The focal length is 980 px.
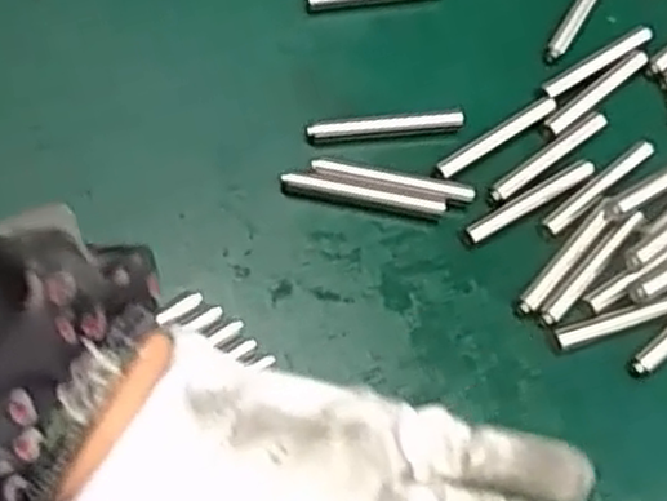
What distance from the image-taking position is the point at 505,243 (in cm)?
35.3

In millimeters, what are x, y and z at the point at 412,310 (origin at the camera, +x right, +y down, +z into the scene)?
(26, 20, 337)

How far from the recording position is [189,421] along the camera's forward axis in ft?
0.810

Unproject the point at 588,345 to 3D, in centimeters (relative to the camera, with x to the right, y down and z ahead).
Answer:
(8.6, 3.2, 33.9)

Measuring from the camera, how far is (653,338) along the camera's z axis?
13.44 inches

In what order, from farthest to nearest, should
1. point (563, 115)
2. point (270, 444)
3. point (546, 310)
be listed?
1. point (563, 115)
2. point (546, 310)
3. point (270, 444)

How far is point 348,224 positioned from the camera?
35.2cm

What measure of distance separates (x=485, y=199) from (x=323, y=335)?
8.0cm

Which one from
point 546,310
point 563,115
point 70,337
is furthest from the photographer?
point 563,115

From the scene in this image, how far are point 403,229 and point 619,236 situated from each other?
0.250ft

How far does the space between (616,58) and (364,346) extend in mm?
166

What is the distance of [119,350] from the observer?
24.6cm

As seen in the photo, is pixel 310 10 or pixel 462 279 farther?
pixel 310 10

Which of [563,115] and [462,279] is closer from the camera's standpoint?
[462,279]

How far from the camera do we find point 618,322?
34.1 cm

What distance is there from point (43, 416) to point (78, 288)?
0.032m

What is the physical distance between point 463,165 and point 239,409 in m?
0.150

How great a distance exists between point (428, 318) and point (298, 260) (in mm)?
49

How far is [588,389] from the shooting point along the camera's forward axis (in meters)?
0.334

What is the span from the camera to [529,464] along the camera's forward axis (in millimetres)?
293

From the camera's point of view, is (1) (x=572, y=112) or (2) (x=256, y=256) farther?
(1) (x=572, y=112)

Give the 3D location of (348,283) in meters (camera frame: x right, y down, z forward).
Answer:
(0.005, 0.011, 0.339)

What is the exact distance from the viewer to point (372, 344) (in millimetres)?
329
